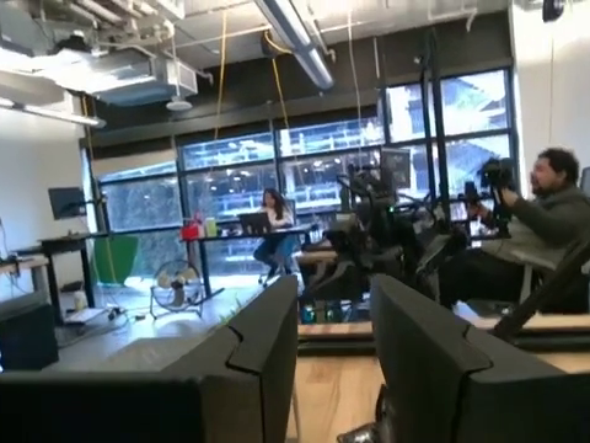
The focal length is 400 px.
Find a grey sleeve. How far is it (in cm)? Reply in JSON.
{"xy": [558, 223], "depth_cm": 177.9}
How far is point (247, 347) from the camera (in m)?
0.07
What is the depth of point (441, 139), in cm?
369.1
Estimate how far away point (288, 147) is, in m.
4.38
